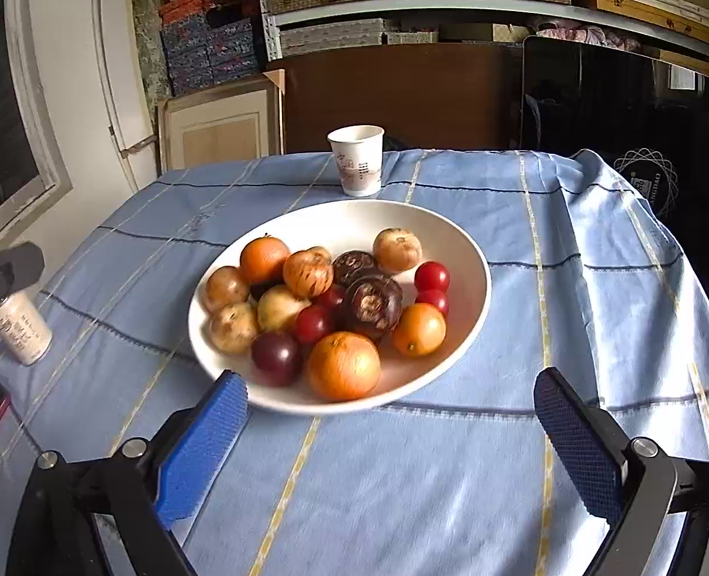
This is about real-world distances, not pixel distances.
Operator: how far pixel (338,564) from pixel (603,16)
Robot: About 1.466m apart.
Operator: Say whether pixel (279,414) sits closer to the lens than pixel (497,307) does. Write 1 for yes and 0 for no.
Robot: 1
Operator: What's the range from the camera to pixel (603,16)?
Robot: It's roughly 0.725m from the lens.
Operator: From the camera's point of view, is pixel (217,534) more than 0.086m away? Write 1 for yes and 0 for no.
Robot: 1
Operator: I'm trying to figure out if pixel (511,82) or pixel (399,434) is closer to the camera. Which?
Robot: pixel (399,434)
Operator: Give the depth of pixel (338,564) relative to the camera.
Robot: About 0.164m.
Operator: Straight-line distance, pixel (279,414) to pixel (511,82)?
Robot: Best guess: 1.201m.
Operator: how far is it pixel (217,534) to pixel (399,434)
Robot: I get 0.142m.
